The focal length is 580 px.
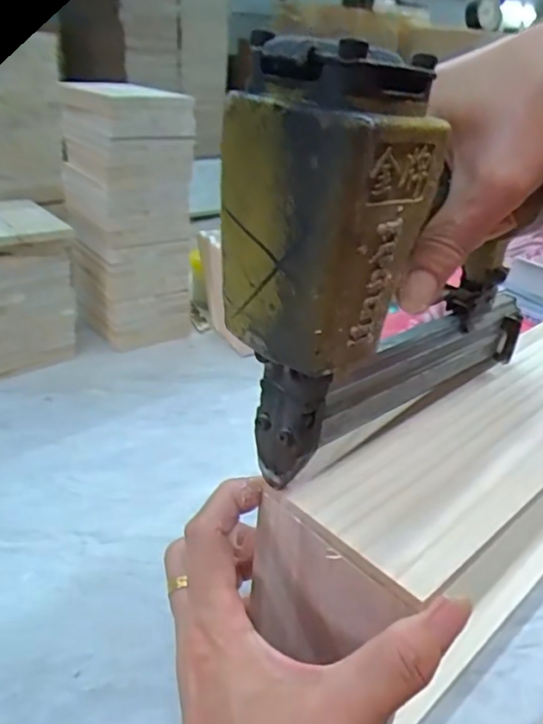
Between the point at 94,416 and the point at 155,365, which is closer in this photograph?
the point at 94,416

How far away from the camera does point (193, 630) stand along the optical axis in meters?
0.231

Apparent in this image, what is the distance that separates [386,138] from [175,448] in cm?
36.0

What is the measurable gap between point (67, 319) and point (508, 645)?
46.1 cm

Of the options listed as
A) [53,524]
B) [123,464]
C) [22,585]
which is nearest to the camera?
[22,585]

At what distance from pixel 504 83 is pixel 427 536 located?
183mm

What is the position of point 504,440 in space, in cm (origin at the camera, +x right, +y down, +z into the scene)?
(12.2, 4.1, 30.3)

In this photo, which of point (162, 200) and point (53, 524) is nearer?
point (53, 524)

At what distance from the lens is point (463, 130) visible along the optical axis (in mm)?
219

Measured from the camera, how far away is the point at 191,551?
0.243m

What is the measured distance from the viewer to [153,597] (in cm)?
34.8

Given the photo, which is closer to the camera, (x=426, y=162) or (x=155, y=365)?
(x=426, y=162)

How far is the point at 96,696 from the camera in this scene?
0.967 feet

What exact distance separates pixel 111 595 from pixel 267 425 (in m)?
0.179

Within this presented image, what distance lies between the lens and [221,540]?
244 millimetres

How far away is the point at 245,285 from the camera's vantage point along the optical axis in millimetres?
204

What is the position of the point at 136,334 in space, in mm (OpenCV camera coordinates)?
(-142, -29, 609)

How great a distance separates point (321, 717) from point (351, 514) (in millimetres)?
77

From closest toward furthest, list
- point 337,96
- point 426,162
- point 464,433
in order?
point 337,96, point 426,162, point 464,433

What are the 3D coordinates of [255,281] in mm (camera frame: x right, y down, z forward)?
(-5, -28, 199)

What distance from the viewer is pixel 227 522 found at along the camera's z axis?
0.250 m

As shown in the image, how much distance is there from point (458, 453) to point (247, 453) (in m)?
0.222

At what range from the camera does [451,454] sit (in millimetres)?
291
